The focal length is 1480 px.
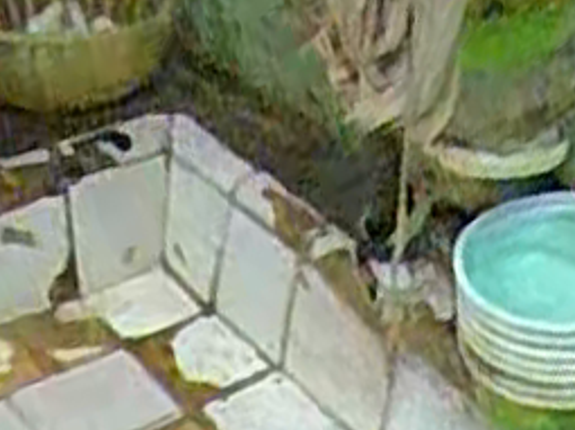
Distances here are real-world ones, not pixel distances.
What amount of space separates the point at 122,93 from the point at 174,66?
49 mm

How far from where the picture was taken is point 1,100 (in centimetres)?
103.0

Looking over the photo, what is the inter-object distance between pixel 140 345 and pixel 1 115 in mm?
187

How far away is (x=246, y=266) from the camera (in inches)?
40.88

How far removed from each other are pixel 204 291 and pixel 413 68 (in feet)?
1.49

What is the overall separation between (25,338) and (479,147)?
16.66 inches

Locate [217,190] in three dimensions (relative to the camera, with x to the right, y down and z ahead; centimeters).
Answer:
(-4.9, -1.8, 106.4)

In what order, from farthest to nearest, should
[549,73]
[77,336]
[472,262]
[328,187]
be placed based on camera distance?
[77,336]
[328,187]
[472,262]
[549,73]

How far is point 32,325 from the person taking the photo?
1034 millimetres

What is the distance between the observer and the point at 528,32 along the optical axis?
68.1 cm

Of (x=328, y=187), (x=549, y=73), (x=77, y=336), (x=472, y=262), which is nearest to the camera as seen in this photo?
(x=549, y=73)

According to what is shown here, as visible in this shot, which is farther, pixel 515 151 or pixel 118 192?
pixel 118 192

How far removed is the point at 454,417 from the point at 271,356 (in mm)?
171

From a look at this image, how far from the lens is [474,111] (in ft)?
2.28

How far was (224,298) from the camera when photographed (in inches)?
41.51

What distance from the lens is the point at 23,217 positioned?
3.383ft

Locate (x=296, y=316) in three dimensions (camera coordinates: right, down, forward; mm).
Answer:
(6, 67, 996)

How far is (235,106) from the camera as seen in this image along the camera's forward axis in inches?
40.79

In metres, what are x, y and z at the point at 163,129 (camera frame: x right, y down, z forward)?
(-0.087, -0.061, 1.051)

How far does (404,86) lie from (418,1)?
5.9cm

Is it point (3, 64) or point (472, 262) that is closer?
point (472, 262)

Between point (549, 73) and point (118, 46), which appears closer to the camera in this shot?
point (549, 73)

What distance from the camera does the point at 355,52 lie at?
663mm
